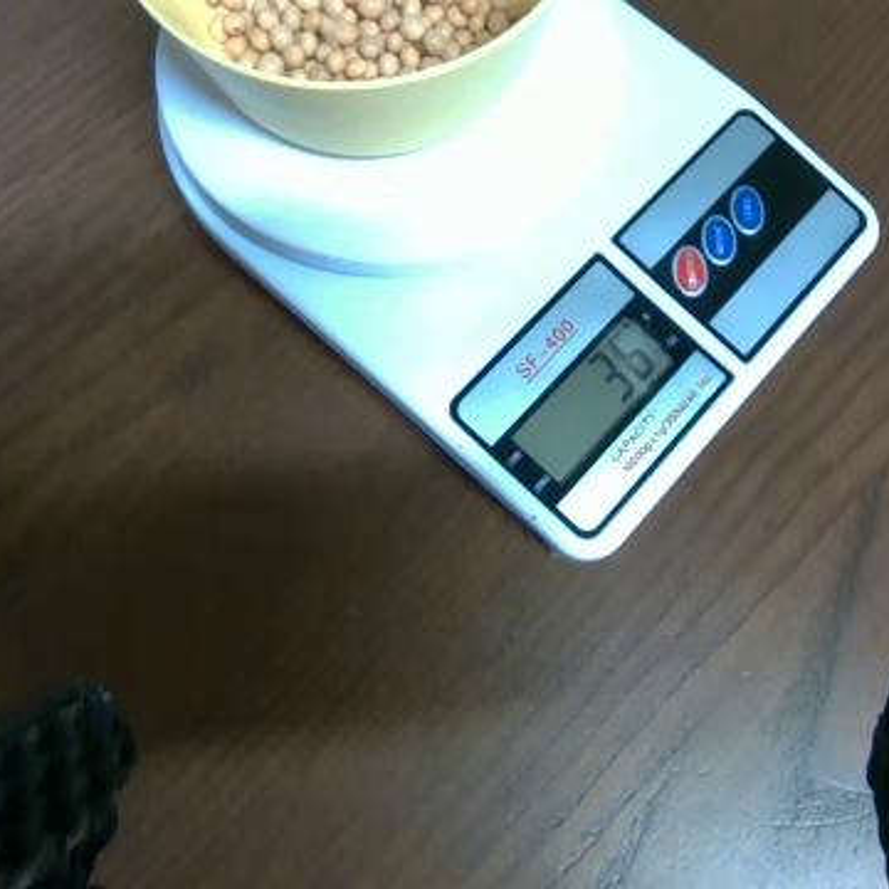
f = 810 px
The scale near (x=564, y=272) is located 0.167 m from the end effector's fingertips.
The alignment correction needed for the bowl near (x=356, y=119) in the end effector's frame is 0.039 m left and 0.057 m up.
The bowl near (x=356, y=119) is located 0.169 m from the end effector's fingertips.
